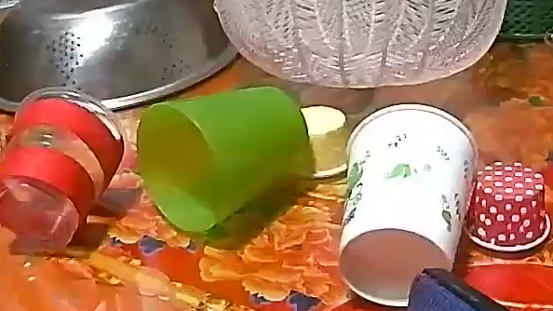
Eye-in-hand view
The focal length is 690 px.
If a crop box centered on the steel colander at column 139, row 34 were slid until it was centered on the white paper cup at column 412, row 160, would it slide right or left?
Options: right | left
right
Is it wrong to say that the steel colander at column 139, row 34 sits left of the white paper cup at column 412, row 160 from the camera's point of view?
Options: no | yes
no
With y measured downward from the top of the image, whose center has the higher y number, the steel colander at column 139, row 34 or the green cup at column 210, row 155?
Options: the steel colander | the green cup
the green cup
